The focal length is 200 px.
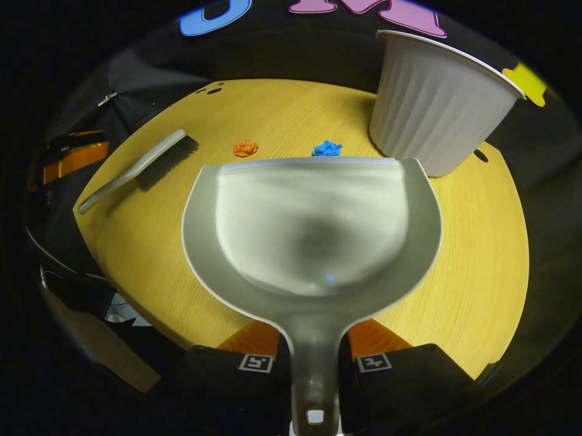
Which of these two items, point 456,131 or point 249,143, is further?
point 249,143

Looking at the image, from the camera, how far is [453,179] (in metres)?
0.260

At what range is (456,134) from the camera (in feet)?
0.498

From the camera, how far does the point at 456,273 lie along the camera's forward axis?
187mm

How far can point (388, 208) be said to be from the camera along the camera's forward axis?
169 mm

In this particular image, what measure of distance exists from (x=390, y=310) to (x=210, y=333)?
0.222 metres

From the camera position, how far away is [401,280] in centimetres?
12.2

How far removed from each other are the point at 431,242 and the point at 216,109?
0.550 meters

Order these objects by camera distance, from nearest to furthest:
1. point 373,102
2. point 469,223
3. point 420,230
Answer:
point 420,230 → point 469,223 → point 373,102

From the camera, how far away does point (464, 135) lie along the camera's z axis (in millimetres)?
145

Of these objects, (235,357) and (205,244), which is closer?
(235,357)

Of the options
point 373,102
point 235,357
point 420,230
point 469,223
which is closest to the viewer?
point 235,357

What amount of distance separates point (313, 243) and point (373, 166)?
10.4cm

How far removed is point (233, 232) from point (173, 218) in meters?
0.153

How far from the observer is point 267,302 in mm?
136

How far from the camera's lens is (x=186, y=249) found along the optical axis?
0.453ft

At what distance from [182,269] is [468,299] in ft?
1.337

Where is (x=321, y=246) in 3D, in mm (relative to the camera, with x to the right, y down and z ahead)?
(27, 29, 171)

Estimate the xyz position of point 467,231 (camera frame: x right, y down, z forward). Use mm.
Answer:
(279, 22, 213)

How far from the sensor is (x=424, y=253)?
0.408ft

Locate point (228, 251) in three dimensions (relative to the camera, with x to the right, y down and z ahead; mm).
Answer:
(-61, 35, 177)

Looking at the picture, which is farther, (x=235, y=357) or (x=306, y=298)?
(x=306, y=298)

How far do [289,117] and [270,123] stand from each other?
0.045m
